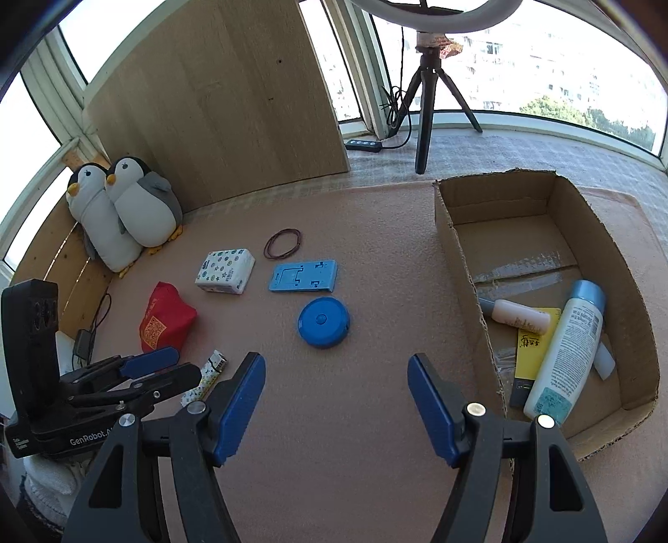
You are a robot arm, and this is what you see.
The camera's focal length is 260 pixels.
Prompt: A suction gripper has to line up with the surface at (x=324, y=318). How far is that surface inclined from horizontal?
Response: 3 degrees

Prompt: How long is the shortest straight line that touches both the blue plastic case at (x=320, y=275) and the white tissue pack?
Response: 3.3 centimeters

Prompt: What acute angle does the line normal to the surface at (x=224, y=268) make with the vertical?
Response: 3 degrees

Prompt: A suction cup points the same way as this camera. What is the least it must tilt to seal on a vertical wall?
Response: 51 degrees

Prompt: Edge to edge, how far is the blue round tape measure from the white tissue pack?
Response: 9.6 centimeters

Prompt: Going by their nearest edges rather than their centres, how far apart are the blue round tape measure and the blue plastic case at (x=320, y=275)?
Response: 1.6 centimeters

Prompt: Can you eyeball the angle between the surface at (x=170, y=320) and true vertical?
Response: 63 degrees

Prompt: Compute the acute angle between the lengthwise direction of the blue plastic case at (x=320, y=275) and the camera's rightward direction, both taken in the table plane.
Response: 11 degrees

